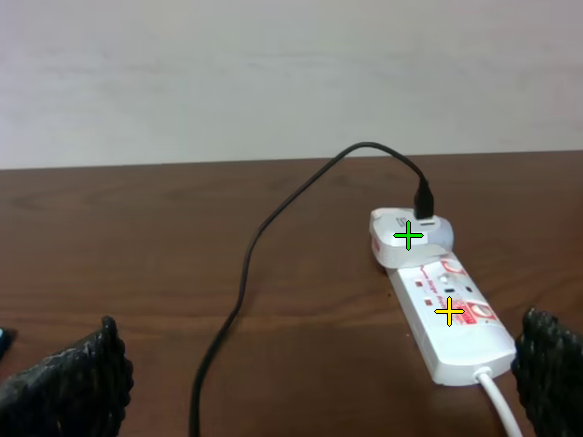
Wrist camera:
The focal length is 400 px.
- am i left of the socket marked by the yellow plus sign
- yes
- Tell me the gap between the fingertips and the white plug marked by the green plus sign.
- approx. 25.4 cm
